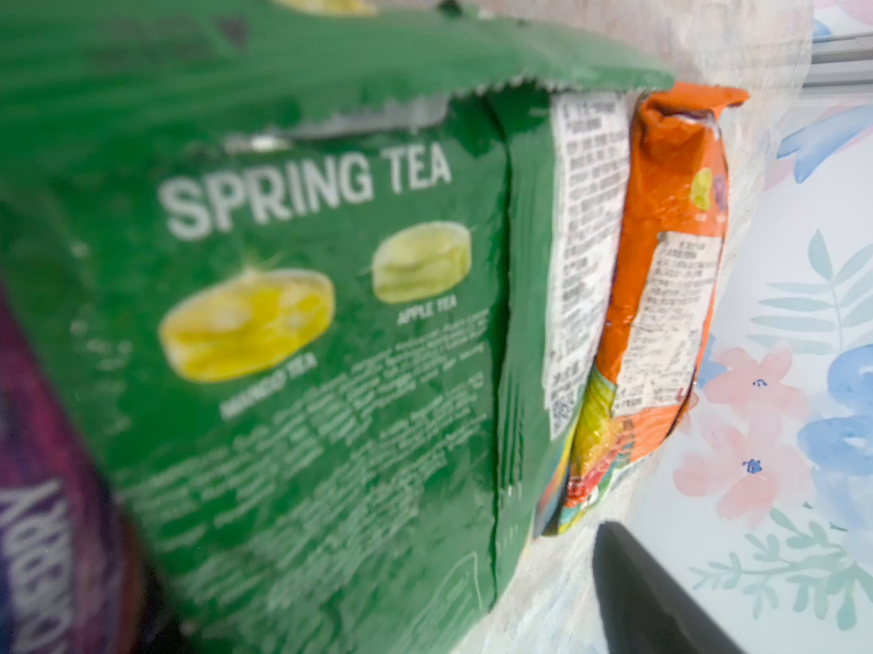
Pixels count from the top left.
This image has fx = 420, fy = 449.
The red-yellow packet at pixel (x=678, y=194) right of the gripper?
yes
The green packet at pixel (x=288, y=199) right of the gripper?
no
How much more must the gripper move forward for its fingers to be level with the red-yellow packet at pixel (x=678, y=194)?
58 millimetres
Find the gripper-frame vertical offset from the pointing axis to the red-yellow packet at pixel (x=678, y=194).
up by 61 millimetres
